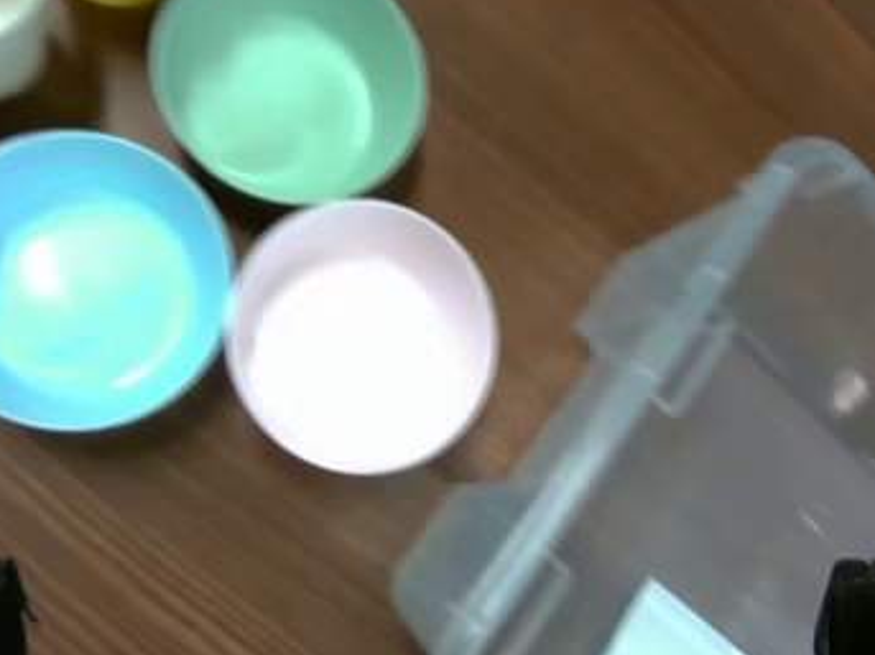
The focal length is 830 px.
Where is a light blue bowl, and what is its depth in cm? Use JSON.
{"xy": [72, 253], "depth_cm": 36.6}
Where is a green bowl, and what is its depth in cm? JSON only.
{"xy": [286, 59], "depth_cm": 41.0}
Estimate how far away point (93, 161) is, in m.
0.348
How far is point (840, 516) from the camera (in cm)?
47.6
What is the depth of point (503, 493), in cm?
41.4
